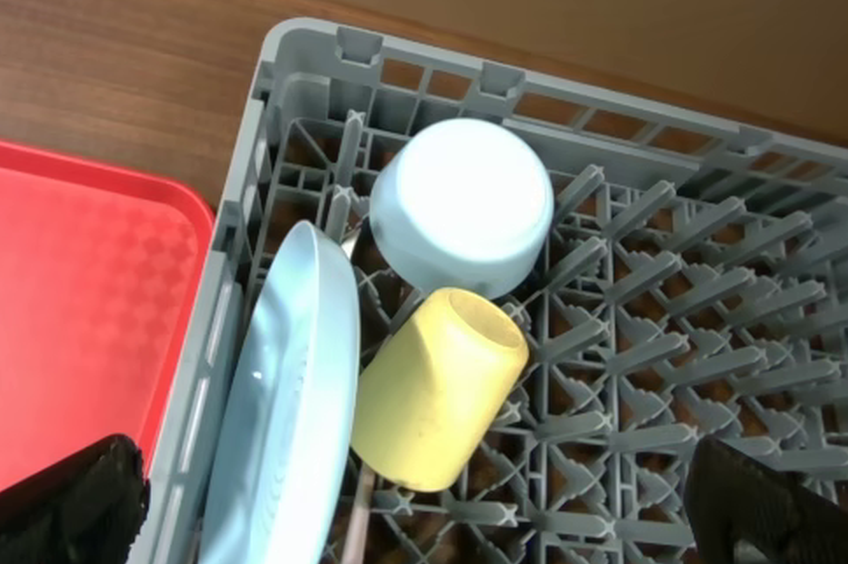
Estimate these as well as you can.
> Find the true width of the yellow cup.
6.4 centimetres.
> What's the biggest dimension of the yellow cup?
9.8 centimetres.
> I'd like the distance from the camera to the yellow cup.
26.3 centimetres.
